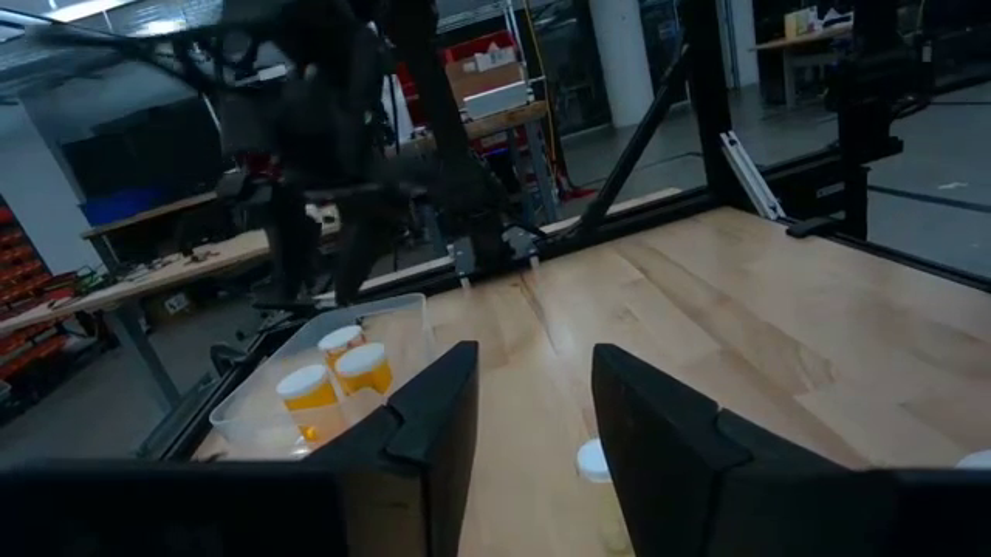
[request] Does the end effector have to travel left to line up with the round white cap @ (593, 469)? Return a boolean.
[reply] False
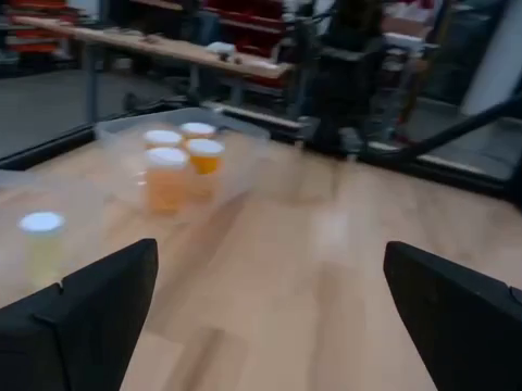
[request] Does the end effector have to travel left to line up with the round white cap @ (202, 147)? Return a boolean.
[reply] True
